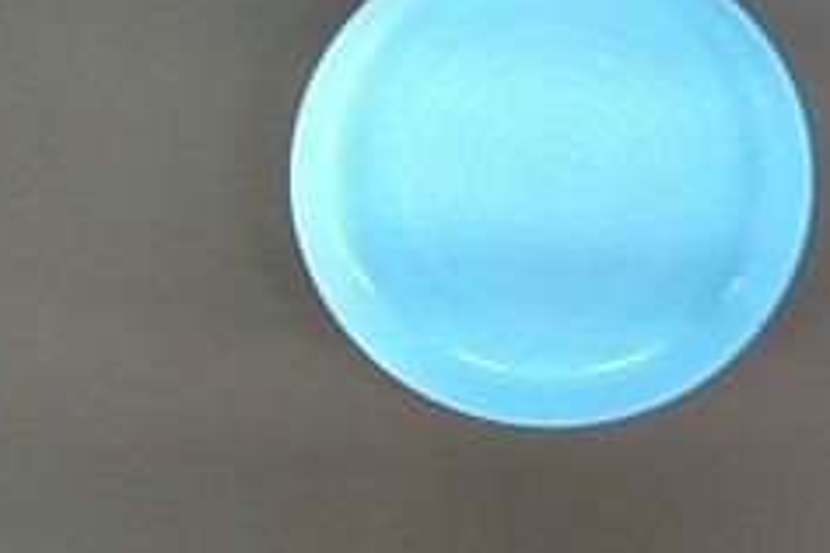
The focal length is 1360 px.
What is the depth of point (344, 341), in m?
0.522
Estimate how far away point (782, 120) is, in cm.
48.7
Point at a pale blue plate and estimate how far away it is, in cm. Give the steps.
Location: (551, 148)
Opposite edges: (292, 178), (810, 178)
Apparent size = 810 - 292 = 518 px
Physical size ≈ 18.7 cm
Depth = focal length · physical size / apparent size = 1360 · 18.7 / 518 = 49.1 cm
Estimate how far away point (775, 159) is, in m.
0.492
